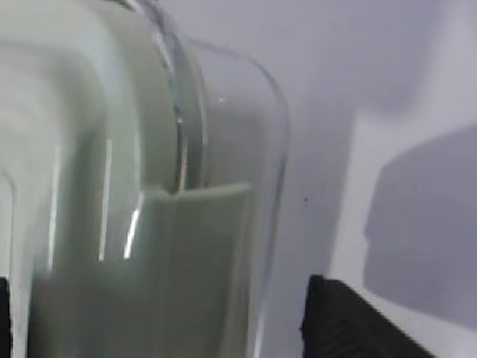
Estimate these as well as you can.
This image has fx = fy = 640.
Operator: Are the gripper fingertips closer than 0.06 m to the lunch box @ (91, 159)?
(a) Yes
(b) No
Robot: (a)
